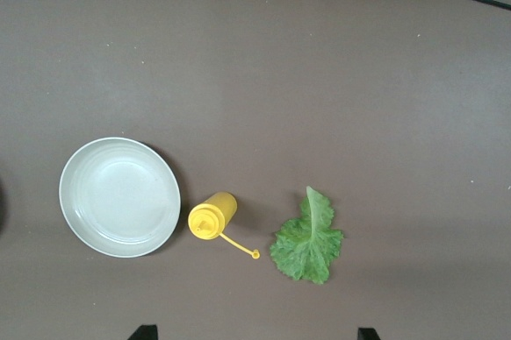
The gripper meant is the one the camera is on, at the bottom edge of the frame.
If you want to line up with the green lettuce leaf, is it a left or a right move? right
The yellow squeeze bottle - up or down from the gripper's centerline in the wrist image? up
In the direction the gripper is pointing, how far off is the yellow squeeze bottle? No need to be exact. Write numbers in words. twenty-seven centimetres
